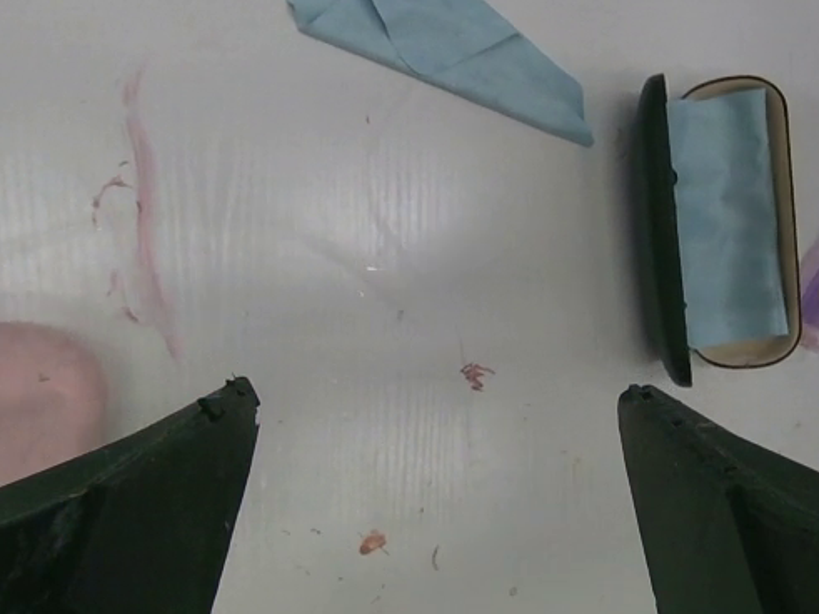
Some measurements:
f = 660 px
Q1. Sideways distance, fingertips to the inner cloth at pixel (728, 201)?
A. left by 153 millimeters B. right by 153 millimeters
A1. B.

Q2. How far ahead along the tool axis is the open black case at pixel (653, 246) from the TCP?
A. 351 millimeters B. 152 millimeters C. 231 millimeters
A2. B.

Q3. Determine whether the open black case at pixel (653, 246) is positioned to the right of the gripper in the frame.
A. Yes B. No
A3. A.

Q4. How far does the arm still need to advance before the fingertips are even with the closed pink case at pixel (5, 394)?
A. 24 millimeters B. 35 millimeters
A4. B.

Q5. Is the robot's tool lined up with the light blue cloth at pixel (412, 19), allowing 50 millimeters of error?
A. No B. Yes
A5. B.

Q6. From the fingertips, how far forward (along the gripper axis) is the light blue cloth at pixel (412, 19)?
A. 210 millimeters B. 120 millimeters
A6. A.

Q7. Estimate how far from the lens the inner cloth at pixel (728, 201) is.
A. 213 millimeters B. 367 millimeters
A7. B.

Q8. Which way, and how far, should the hand shift sideways to be centered on the closed pink case at pixel (5, 394)?
A. right by 144 millimeters B. left by 144 millimeters
A8. B.

